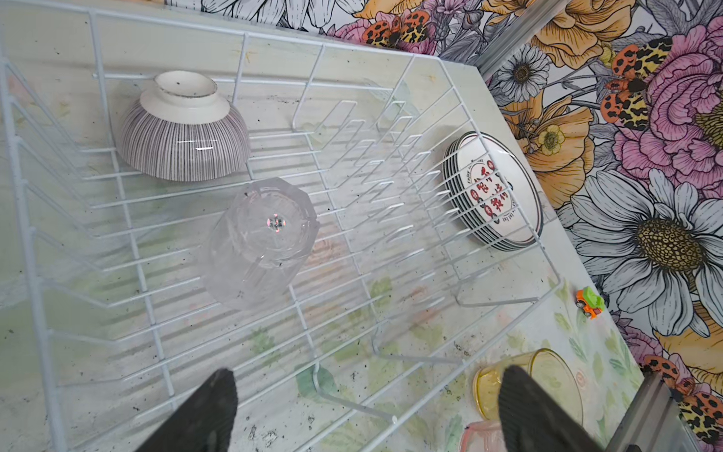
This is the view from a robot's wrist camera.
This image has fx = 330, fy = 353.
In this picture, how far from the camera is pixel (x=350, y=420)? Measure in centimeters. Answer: 33.2
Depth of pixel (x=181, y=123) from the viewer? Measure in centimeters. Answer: 27.3
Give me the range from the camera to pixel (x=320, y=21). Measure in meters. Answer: 0.532
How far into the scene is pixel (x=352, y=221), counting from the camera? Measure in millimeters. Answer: 421
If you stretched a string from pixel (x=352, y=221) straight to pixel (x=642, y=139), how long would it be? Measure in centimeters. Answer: 60.3
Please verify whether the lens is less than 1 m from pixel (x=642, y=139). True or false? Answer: true
